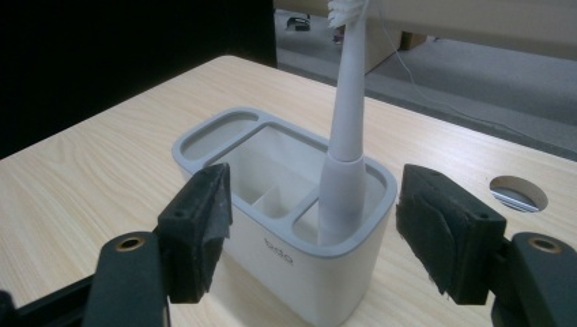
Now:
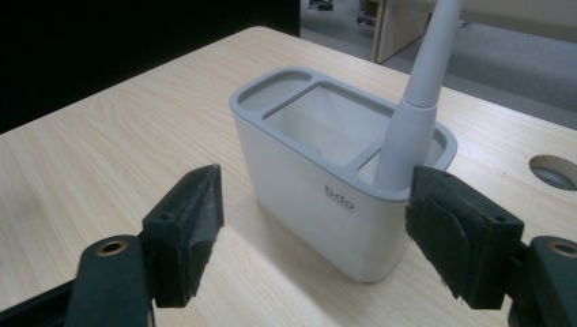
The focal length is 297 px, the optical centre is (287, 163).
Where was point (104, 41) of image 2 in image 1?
[75, 74]
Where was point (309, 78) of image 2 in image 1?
[256, 119]
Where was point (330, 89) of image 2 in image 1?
[278, 129]
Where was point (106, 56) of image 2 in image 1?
[78, 89]
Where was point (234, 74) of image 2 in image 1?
[200, 106]
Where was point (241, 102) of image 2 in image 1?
[184, 150]
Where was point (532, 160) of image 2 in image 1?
[493, 181]
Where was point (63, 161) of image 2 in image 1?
[15, 209]
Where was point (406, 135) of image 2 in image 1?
[336, 188]
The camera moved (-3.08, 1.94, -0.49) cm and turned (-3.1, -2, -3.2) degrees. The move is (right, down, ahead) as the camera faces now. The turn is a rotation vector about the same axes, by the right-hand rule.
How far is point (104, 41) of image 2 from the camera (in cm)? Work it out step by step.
In image 1: (75, 74)
Lens distortion: small
With the camera's turn undone = (75, 74) rotated by (3.1, 2, 3.2) degrees = (92, 47)
Shift in x = 92 - 104 = -12 px
Pixels from centre = 92 - 287 = -195 px
Depth = (focal length · move right - pixels from centre · move ahead) / shift = (297 · (-3.08) - (-195) · (-0.49)) / (-12) = (-914.76 - 95.55) / (-12) = -1010.31 / (-12) = 84.2 cm
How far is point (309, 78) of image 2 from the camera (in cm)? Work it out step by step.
In image 1: (256, 119)
Lens distortion: small
With the camera's turn undone = (256, 119) rotated by (3.1, 2, 3.2) degrees = (269, 101)
Shift in x = 269 - 309 = -40 px
Pixels from centre = 269 - 287 = -18 px
Depth = (focal length · move right - pixels from centre · move ahead) / shift = (297 · (-3.08) - (-18) · (-0.49)) / (-40) = (-914.76 - 8.82) / (-40) = -923.58 / (-40) = 23.1 cm
